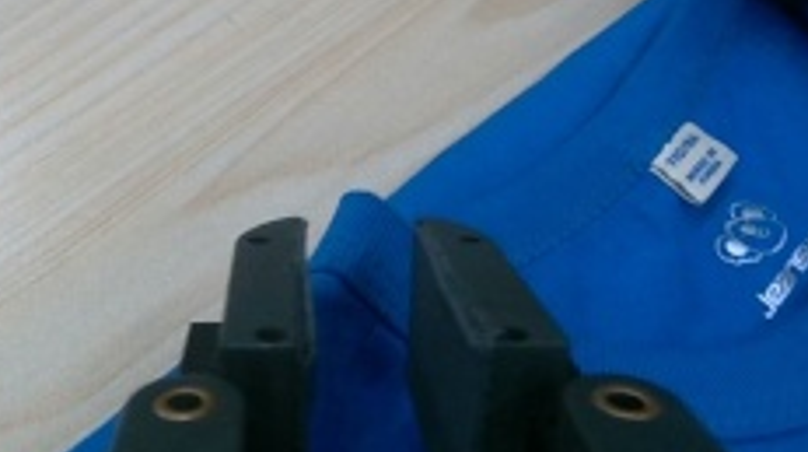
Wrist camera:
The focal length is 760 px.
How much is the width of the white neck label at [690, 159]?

0.5in.

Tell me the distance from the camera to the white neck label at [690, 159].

5.7in.

